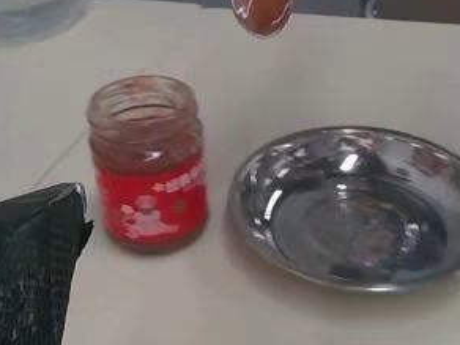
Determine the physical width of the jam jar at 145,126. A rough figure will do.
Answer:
53 mm or so.
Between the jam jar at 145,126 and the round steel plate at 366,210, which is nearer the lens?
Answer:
Should be the jam jar.
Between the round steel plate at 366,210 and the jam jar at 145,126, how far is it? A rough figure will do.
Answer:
Approximately 134 mm.
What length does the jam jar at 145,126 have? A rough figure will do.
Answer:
I make the jam jar at 145,126 about 91 mm.
